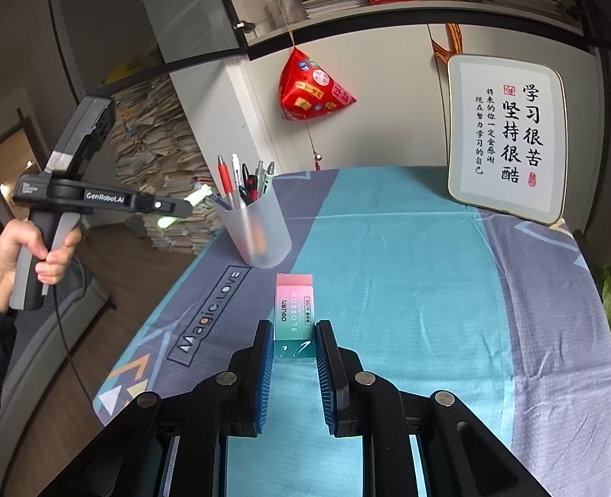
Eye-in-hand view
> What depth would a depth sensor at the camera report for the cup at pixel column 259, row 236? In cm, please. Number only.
32.0
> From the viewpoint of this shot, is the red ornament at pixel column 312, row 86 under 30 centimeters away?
No
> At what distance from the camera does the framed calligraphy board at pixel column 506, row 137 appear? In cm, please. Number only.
27.1
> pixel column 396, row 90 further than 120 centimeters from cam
No
